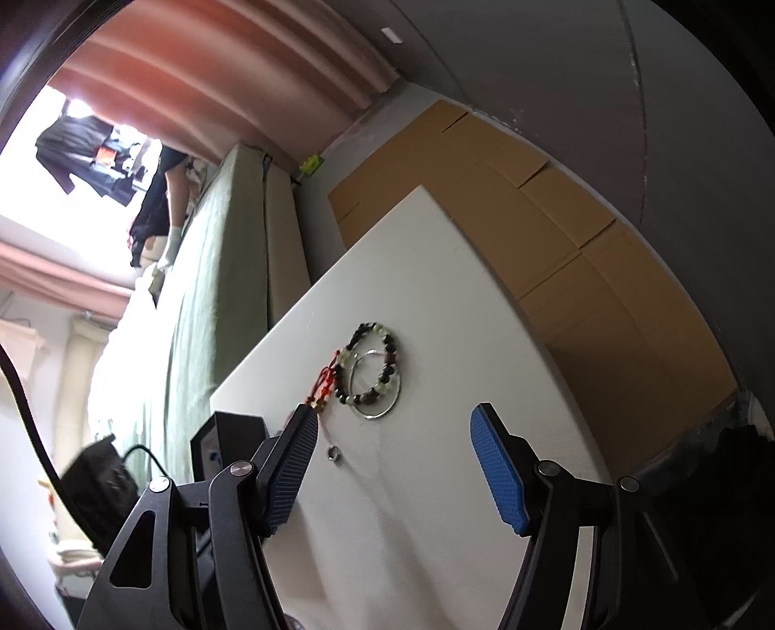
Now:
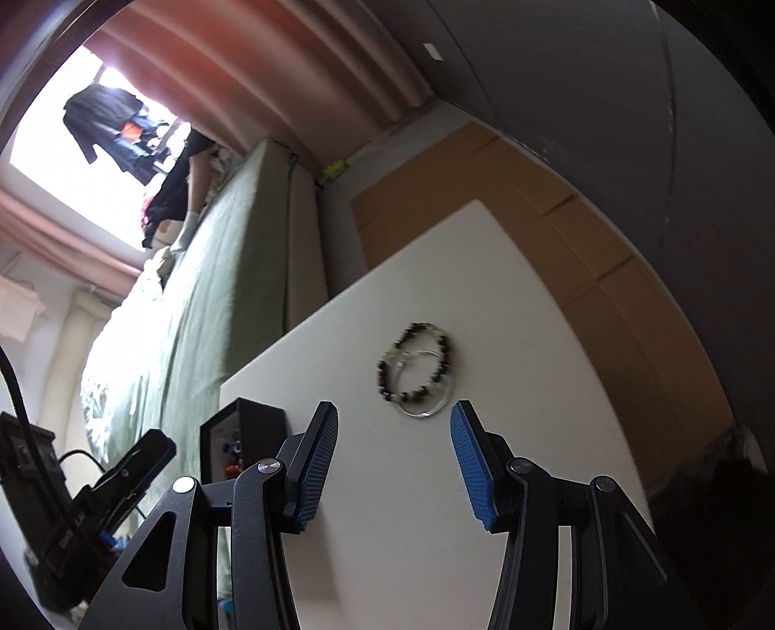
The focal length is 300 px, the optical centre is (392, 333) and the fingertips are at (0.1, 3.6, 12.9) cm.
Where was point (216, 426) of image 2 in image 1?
[204, 438]
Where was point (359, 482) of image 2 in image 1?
[328, 483]
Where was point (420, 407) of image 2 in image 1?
[374, 408]
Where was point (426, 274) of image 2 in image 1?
[371, 270]
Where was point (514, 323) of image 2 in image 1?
[457, 315]
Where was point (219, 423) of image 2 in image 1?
[206, 436]
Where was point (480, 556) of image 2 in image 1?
[454, 550]
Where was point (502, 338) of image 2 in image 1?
[446, 332]
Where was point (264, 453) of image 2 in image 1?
[240, 457]
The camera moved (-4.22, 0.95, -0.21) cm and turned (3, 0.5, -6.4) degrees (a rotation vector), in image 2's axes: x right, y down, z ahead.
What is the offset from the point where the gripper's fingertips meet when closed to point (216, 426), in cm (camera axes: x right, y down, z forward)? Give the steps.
In image 1: (204, 438)
Lens distortion: too large to triangulate
Estimated depth ≈ 28.8 cm
Right of the camera ≈ -20.1 cm
Down from the camera ≈ 10.6 cm
Offset = (right, down, depth) − fingertips = (-20.1, 10.6, 28.8) − (0.1, 3.6, 12.9) = (-20.2, 7.0, 15.9) cm
Between the fingers? no
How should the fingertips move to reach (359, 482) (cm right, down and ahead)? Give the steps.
In image 1: (328, 483)
Lens distortion: too large to triangulate
Estimated depth ≈ 21.5 cm
Right of the camera ≈ -2.6 cm
Down from the camera ≈ 11.8 cm
Offset = (right, down, depth) − fingertips = (-2.6, 11.8, 21.5) − (0.1, 3.6, 12.9) = (-2.7, 8.2, 8.6) cm
Between the fingers? no
